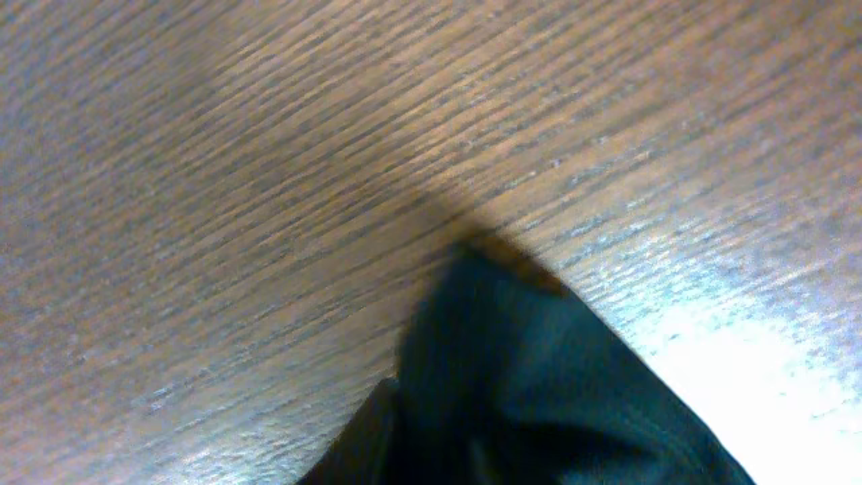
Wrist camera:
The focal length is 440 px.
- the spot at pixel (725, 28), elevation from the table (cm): 0.0
